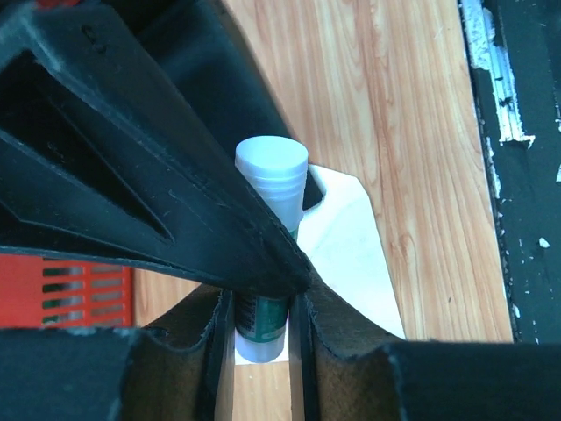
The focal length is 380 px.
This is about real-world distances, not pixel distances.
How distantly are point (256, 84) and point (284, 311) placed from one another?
0.07m

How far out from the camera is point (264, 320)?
4.55 inches

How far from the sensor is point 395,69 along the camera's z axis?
284mm

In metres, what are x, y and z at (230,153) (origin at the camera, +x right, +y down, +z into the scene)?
(-0.017, -0.020, 0.132)

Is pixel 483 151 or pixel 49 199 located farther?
pixel 483 151

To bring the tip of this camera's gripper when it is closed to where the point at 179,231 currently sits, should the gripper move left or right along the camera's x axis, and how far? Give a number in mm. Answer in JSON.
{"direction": "left", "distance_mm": 19}

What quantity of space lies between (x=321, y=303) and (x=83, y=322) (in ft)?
1.18

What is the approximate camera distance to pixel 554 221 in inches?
8.78

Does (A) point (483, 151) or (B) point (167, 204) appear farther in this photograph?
(A) point (483, 151)

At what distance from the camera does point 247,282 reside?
0.10m

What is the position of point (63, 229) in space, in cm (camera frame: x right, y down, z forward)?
(-5.6, 0.5, 9.6)

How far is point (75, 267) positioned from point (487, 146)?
374 mm

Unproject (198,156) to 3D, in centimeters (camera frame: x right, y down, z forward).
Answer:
(-1.7, -1.1, 7.9)

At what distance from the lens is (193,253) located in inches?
3.73

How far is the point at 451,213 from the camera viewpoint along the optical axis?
0.842 feet

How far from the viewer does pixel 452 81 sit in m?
0.26

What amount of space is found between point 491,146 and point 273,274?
210 mm

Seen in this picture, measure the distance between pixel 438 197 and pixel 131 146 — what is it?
0.23m

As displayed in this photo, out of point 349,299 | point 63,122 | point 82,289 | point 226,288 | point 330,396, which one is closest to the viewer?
point 330,396

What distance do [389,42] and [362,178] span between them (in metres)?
0.10

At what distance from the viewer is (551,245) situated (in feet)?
0.73

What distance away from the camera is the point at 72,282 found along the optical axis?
36.8cm

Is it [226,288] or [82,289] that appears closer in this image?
[226,288]

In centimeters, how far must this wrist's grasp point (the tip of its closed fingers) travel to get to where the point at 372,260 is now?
15.3

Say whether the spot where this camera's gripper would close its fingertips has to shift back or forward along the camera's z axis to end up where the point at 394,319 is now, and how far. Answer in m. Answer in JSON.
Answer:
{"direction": "forward", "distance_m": 0.123}

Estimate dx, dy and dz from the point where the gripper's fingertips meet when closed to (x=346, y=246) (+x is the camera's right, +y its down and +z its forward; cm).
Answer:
(5.7, 0.9, 14.5)

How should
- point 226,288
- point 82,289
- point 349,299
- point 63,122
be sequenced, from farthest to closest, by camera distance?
point 82,289, point 349,299, point 226,288, point 63,122
